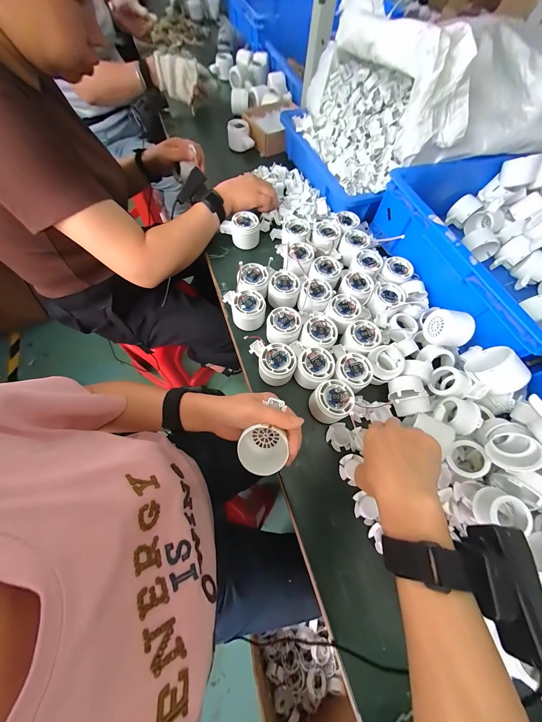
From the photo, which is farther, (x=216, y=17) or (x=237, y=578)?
(x=216, y=17)

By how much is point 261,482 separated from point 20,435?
0.88 meters

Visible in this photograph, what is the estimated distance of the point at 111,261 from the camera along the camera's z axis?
428 millimetres

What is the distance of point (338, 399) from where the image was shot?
349mm

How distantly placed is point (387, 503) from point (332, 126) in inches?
30.04

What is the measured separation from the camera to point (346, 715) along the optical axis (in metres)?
0.65

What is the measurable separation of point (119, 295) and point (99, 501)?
582 millimetres

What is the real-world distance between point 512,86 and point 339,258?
0.44 meters

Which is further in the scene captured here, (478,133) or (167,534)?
(478,133)

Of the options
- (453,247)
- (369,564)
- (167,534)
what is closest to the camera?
(167,534)

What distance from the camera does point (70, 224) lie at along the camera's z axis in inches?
14.86

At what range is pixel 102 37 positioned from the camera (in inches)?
13.97

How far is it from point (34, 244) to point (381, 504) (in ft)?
2.17

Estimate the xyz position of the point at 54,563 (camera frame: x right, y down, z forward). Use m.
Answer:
(-0.125, 0.117, 0.138)

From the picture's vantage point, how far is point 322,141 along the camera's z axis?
1.835 feet

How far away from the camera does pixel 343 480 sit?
0.35 m

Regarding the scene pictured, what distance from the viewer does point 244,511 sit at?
2.005 feet

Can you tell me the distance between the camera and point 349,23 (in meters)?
0.48

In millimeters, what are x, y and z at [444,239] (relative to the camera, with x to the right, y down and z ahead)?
(290, -204, 401)

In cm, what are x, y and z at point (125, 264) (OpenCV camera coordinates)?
(-25.8, -17.2, 42.4)

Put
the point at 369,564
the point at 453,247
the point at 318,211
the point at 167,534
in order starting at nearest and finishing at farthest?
1. the point at 167,534
2. the point at 369,564
3. the point at 453,247
4. the point at 318,211

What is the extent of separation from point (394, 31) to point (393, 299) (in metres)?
0.45

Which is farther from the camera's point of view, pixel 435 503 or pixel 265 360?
pixel 265 360
